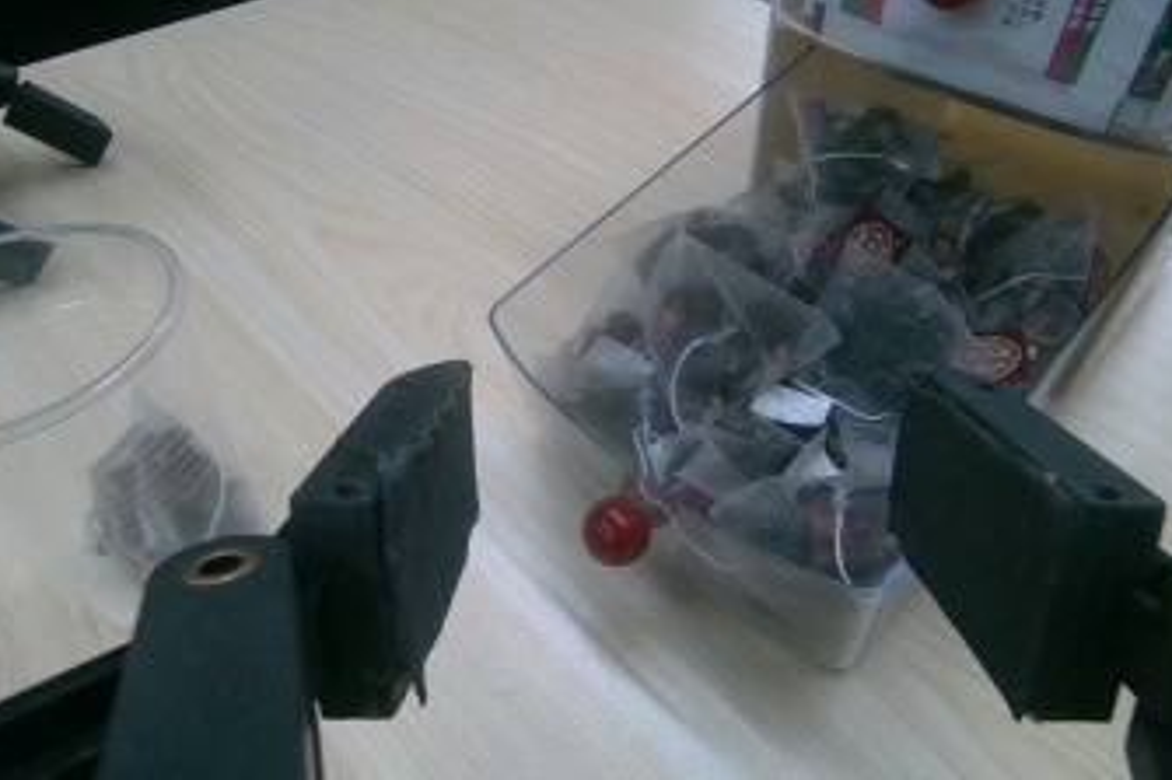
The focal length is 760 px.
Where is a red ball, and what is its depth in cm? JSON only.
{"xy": [617, 526], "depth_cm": 18.6}
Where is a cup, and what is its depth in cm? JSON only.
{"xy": [50, 438], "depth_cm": 13.9}
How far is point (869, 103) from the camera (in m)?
0.239
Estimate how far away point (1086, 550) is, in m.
0.067
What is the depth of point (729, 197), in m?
0.254
